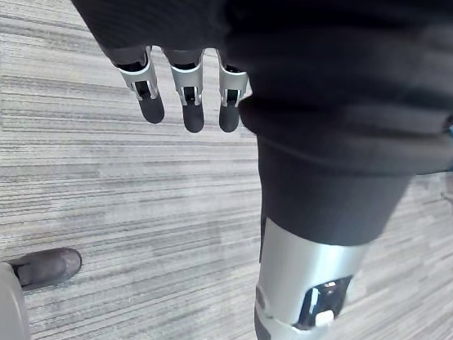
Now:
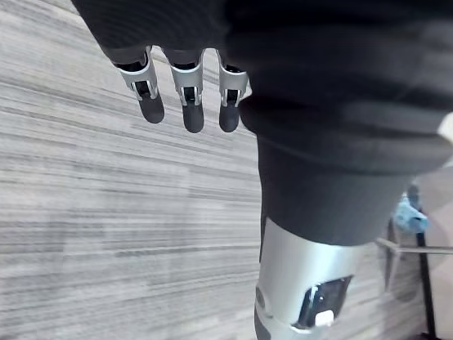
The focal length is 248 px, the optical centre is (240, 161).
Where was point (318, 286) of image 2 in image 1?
on the gripper
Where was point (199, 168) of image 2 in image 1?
hidden
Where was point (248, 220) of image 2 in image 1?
hidden
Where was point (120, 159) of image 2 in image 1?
[250, 169]
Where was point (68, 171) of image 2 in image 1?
[224, 185]
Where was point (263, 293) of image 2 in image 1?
on the gripper
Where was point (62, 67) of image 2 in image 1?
hidden
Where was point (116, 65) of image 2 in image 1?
on the gripper
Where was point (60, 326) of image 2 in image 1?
[245, 296]
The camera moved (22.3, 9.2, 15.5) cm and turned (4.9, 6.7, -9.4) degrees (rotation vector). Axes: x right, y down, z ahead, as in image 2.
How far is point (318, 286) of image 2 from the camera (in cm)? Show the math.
In image 1: it moves with the camera, so can't triangulate
Depth: about 8.1 cm
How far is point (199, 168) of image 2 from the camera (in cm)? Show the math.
In image 1: hidden, so can't triangulate
Depth: about 74.1 cm
